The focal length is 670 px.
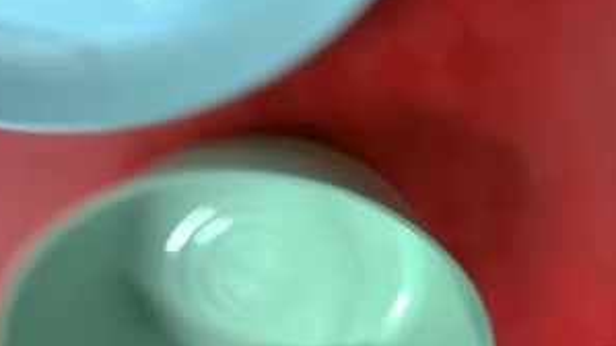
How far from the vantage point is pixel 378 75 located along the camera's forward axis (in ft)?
0.581

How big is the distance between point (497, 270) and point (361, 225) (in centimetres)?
4.7

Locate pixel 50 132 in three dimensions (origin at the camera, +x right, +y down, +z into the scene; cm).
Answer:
(-6.2, -0.9, 17.6)

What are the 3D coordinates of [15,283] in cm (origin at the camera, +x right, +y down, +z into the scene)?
(-7.3, 2.8, 17.7)

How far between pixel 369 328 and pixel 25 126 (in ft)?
0.376

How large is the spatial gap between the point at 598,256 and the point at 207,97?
12.7 centimetres

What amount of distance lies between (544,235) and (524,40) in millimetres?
62

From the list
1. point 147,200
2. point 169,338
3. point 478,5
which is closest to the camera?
point 478,5

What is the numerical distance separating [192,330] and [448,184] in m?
0.093

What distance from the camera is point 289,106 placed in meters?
0.182

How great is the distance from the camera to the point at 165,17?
16.9 centimetres

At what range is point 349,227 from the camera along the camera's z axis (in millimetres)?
197

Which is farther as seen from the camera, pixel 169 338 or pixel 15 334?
pixel 169 338

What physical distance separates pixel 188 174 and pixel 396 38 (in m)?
0.062

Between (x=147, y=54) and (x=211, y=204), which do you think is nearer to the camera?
(x=147, y=54)

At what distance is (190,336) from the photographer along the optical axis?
21.6 centimetres

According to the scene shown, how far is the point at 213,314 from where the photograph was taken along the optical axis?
0.701ft

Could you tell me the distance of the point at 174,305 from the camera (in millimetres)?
212

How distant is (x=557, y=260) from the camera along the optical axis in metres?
0.201

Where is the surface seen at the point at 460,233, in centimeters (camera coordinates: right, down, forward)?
(4.7, 1.8, 19.9)

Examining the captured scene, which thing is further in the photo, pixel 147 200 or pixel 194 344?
pixel 194 344

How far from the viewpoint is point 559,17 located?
167 millimetres

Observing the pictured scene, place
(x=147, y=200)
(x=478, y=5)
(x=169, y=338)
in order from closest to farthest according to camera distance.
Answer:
1. (x=478, y=5)
2. (x=147, y=200)
3. (x=169, y=338)
